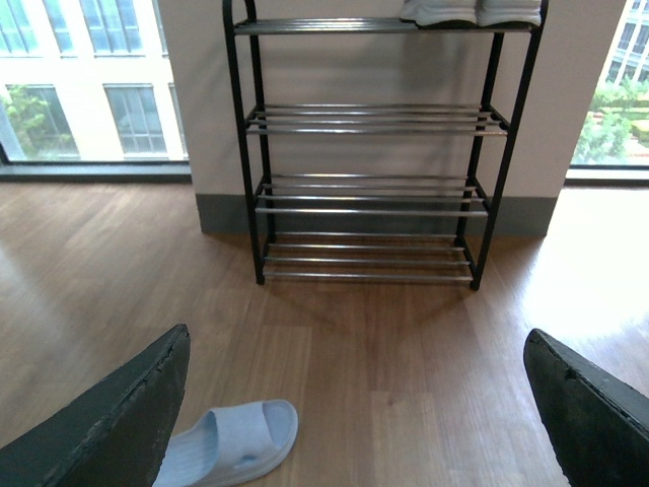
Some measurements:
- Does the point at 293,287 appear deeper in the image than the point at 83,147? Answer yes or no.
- No
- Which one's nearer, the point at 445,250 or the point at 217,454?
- In the depth comparison of the point at 445,250 and the point at 217,454, the closer one is the point at 217,454.
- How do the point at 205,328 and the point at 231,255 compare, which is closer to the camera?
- The point at 205,328 and the point at 231,255 differ in depth, and the closer of them is the point at 205,328.
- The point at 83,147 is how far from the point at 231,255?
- The distance separating the point at 231,255 and the point at 83,147 is roughly 37.3 inches.
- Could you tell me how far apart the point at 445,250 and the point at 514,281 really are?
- distance from the point at 445,250 to the point at 514,281 is roughly 7.0 inches
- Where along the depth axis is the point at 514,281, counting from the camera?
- The scene depth at the point at 514,281 is 36.6 inches.
